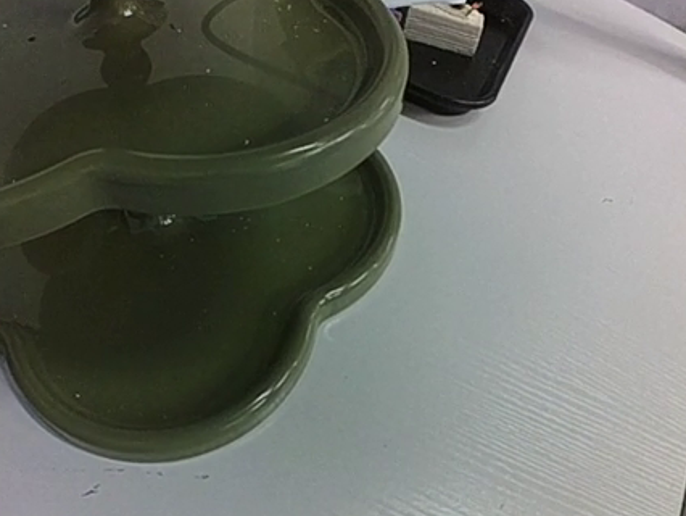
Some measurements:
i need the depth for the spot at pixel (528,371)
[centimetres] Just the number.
27.9
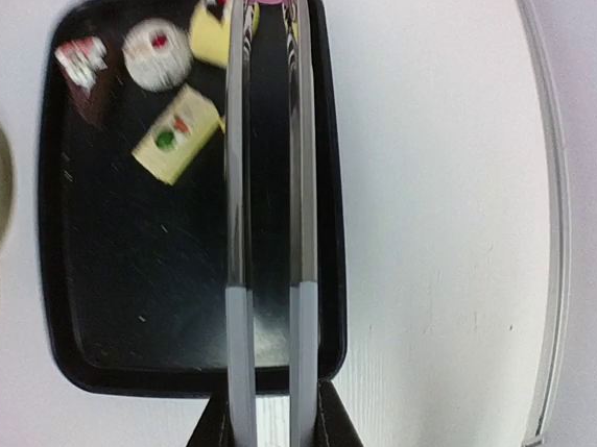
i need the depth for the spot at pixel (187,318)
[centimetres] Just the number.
26.8
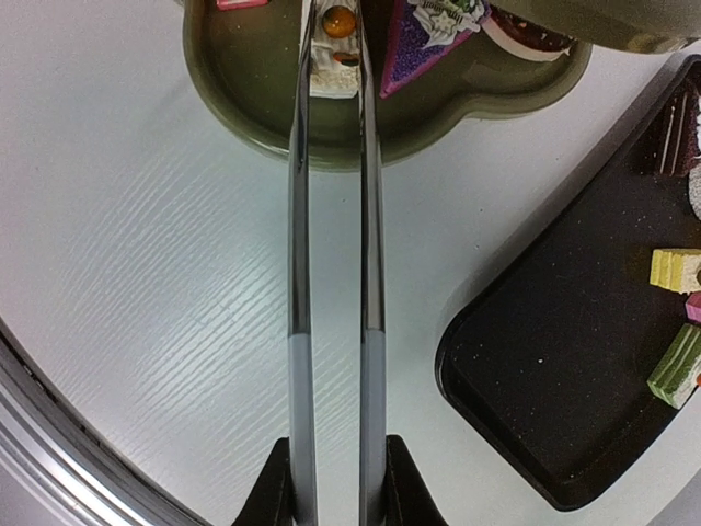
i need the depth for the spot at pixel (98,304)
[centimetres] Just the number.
19.5
